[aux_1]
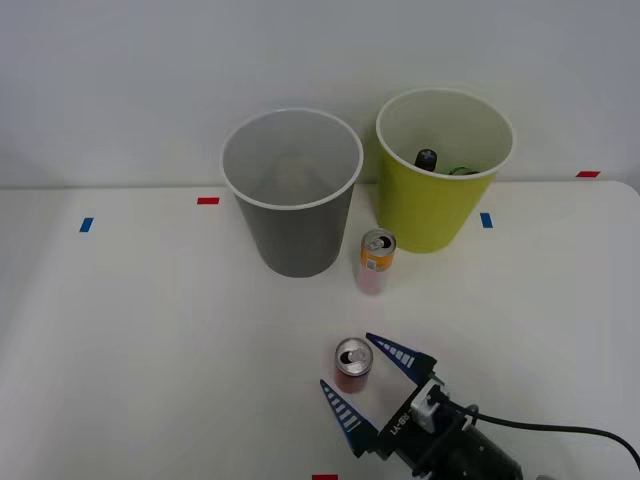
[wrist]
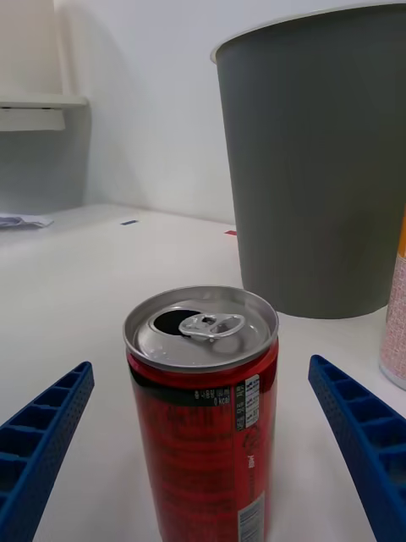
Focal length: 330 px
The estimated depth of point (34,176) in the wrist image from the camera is 45 inches.
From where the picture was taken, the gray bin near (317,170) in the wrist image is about 10 inches away.
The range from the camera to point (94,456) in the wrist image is 7 inches.
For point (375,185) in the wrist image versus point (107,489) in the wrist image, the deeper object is point (375,185) in the wrist image.
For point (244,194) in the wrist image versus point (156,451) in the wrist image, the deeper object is point (244,194) in the wrist image.
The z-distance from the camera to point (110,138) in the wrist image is 32 inches.
